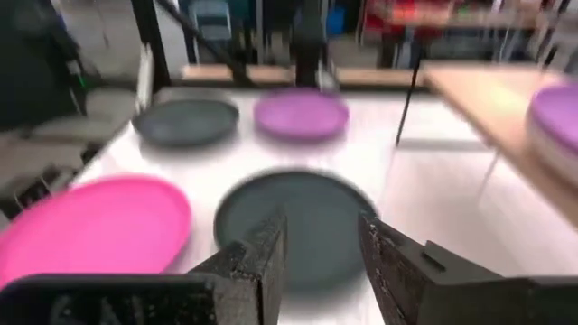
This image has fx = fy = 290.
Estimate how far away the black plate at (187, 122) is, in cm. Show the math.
Actual size ≈ 18.6 cm
Opposite edges: (133, 122), (237, 122)
Apparent size = 237 - 133 = 104 px
Distance from the camera = focal length × actual size / apparent size = 290 × 18.6 / 104 = 51.9 cm
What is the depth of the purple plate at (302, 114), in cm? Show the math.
Actual size ≈ 18.5 cm
Opposite edges: (255, 115), (348, 115)
Apparent size = 348 - 255 = 93 px
Distance from the camera = focal length × actual size / apparent size = 290 × 18.5 / 93 = 57.7 cm
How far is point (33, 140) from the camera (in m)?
2.003
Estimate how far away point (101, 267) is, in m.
0.307
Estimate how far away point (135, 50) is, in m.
3.351
